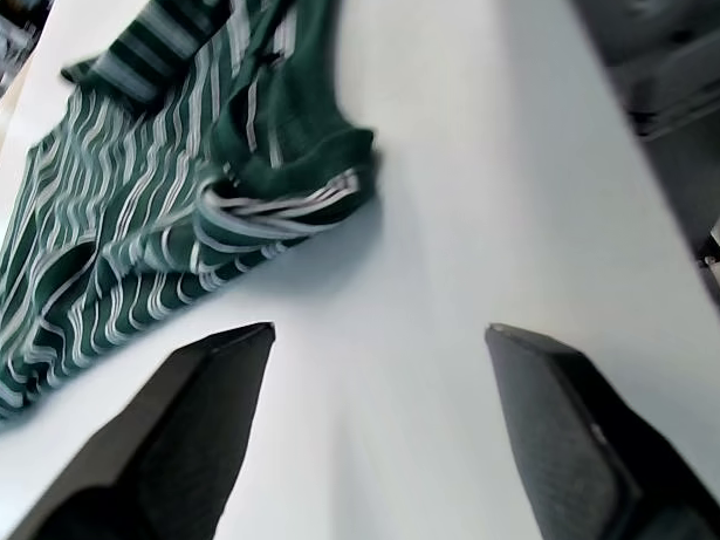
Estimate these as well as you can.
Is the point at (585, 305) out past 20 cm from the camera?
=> no
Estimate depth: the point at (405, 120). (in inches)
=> 5.9 in
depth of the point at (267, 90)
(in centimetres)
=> 19.1 cm
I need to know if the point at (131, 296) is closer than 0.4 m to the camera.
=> yes
